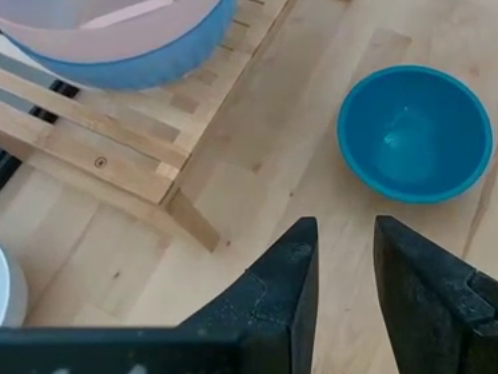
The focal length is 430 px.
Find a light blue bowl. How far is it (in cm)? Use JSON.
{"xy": [413, 119], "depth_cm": 49.6}
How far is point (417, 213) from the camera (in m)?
0.464
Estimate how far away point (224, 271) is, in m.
0.441
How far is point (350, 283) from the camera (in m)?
0.435
